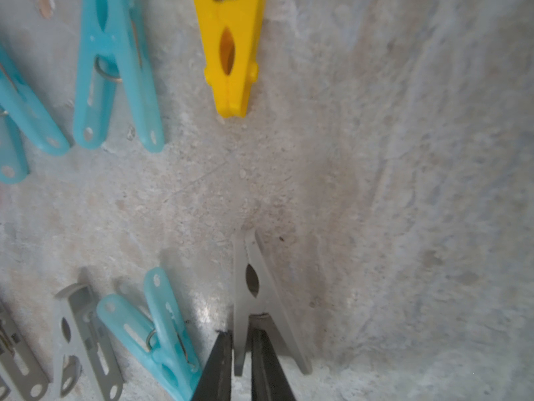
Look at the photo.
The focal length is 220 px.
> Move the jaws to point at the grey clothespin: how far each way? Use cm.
Right 0.4 cm, then up 2.9 cm.
